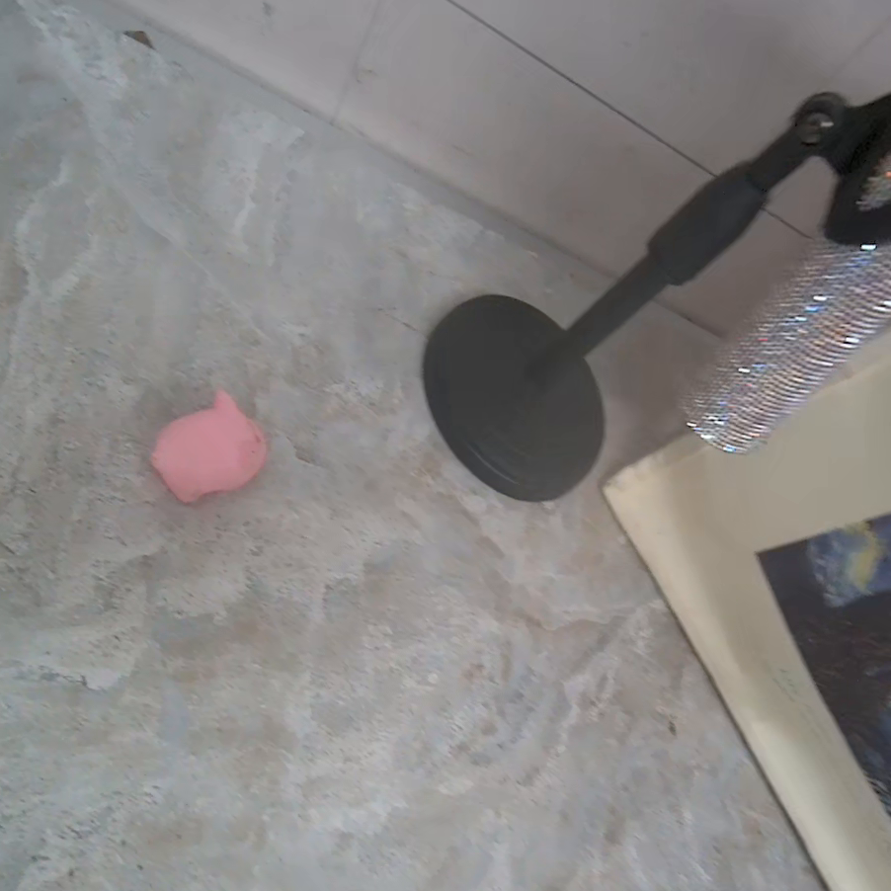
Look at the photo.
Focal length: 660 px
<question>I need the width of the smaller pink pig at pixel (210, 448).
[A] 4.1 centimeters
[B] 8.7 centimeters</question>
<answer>A</answer>
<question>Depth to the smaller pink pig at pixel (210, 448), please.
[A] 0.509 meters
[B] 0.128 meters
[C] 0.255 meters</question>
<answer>C</answer>
